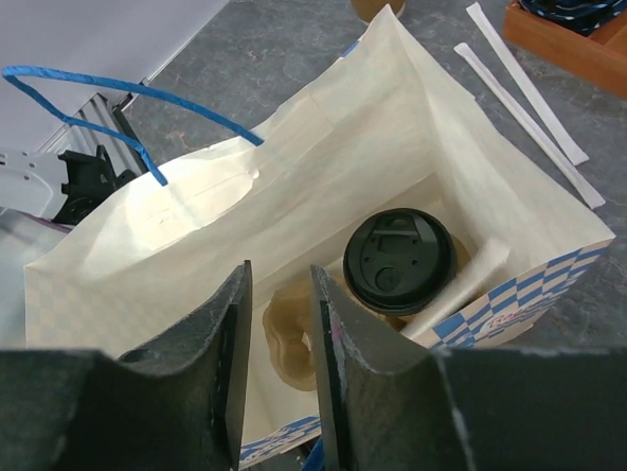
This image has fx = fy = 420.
For the paper bag at x=383, y=134, what's the left/right correction for the gripper in millimetres? Roughly is fine. Spell it out. -> right by sixty-nine millimetres
What depth does the camera see the paper bag at x=383, y=134 at in millimetres? Roughly is fine. Spell it out. -> two hundred eighty-two millimetres
